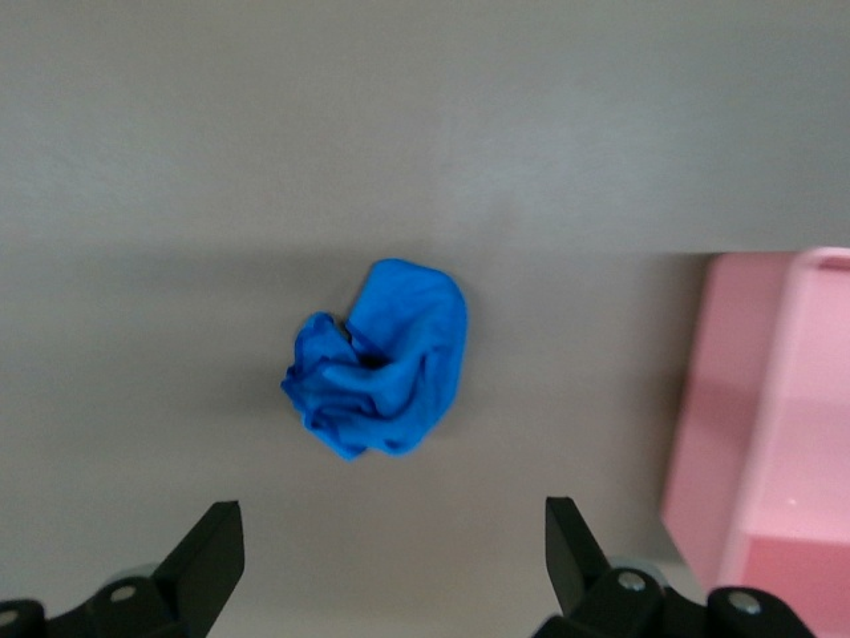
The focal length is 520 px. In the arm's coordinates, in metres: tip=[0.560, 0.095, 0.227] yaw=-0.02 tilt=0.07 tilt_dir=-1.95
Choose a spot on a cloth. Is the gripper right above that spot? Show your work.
Cloth: at (376, 388)
Going straight down, the gripper lands at: (415, 366)
Error right in the image ≈ -0.024 m
Error up in the image ≈ -0.012 m
Image right, in the arm's axes = (cos(yaw), sin(yaw)) = (cos(-0.02), sin(-0.02)) = (1.000, -0.020)
Image up, in the arm's axes = (-sin(yaw), cos(yaw)) = (0.020, 1.000)
Move = error right * image right + error up * image up = -0.024 * (1.000, -0.020) + (-0.012) * (0.020, 1.000) = (-0.024, -0.012) m
Goal = tip + move = (0.560, 0.095) + (-0.024, -0.012) = (0.536, 0.083) m
Distance to move = sqrt((-0.024)^2 + (-0.012)^2) = 0.027 m
Lined up (within 0.02 m)? 0.027 >= 0.02, so no
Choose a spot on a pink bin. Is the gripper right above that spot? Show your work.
Pink bin: at (736, 439)
Going straight down, the gripper lands at: (415, 366)
Error right in the image ≈ 0.199 m
Error up in the image ≈ -0.044 m
Image right, in the arm's axes = (cos(yaw), sin(yaw)) = (cos(-0.02), sin(-0.02)) = (1.000, -0.020)
Image up, in the arm's axes = (-sin(yaw), cos(yaw)) = (0.020, 1.000)
Move = error right * image right + error up * image up = 0.199 * (1.000, -0.020) + (-0.044) * (0.020, 1.000) = (0.198, -0.048) m
Goal = tip + move = (0.560, 0.095) + (0.198, -0.048) = (0.758, 0.047) m
Distance to move = sqrt(0.198^2 + (-0.048)^2) = 0.204 m
Lined up (within 0.02 m)? 0.204 >= 0.02, so no
